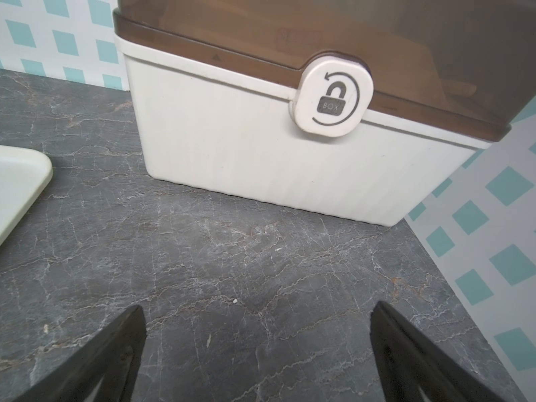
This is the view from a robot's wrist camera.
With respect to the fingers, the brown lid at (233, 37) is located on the left.
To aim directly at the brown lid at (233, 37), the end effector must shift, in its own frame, up.
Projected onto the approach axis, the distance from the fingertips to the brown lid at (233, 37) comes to 13 centimetres.
